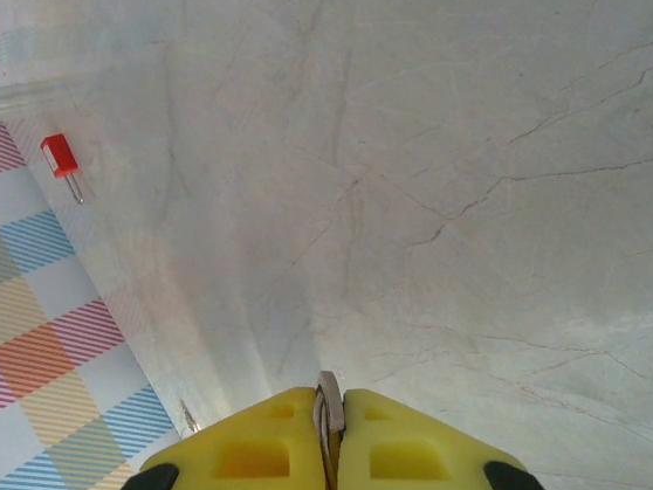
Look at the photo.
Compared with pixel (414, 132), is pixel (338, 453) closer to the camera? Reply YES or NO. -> YES
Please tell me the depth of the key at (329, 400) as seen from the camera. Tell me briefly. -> The key at (329, 400) sits about 0.083 m away.
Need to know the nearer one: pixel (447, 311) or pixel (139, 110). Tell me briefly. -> Pixel (447, 311), by the look of it.
